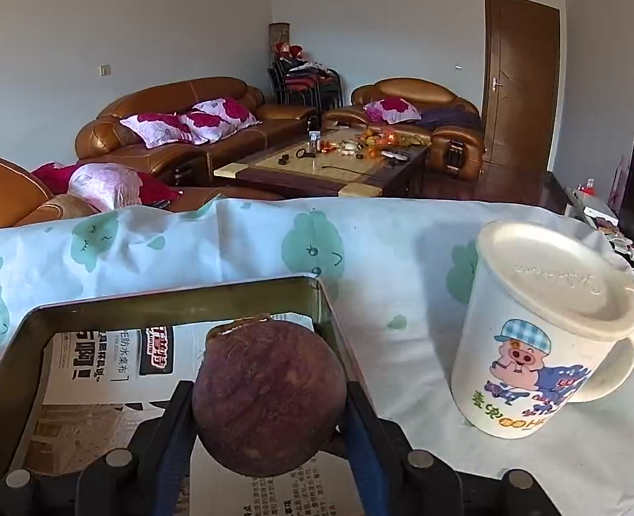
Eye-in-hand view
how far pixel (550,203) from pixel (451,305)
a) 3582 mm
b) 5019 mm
a
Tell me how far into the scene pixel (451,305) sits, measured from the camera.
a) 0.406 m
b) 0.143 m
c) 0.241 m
c
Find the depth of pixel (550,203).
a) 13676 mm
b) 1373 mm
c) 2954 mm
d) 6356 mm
c
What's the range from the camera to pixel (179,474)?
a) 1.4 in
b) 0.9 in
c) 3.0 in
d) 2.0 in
c
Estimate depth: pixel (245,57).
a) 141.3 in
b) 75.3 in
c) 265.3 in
a
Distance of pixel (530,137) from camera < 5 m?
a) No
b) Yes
b
